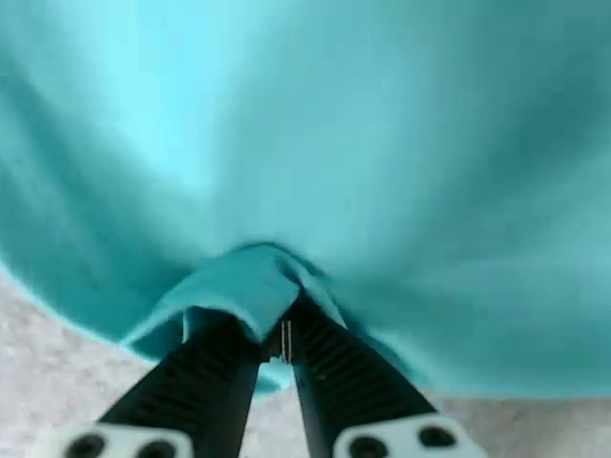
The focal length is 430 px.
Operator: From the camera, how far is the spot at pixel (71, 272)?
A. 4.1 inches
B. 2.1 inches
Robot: A. 4.1 inches
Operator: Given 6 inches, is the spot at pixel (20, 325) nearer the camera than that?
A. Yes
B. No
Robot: A. Yes
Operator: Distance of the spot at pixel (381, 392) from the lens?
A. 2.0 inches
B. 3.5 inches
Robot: B. 3.5 inches
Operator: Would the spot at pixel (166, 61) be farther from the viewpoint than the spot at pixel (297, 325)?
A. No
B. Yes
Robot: A. No
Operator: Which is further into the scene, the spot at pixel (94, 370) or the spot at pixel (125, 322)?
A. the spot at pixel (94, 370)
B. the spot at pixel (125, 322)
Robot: A. the spot at pixel (94, 370)
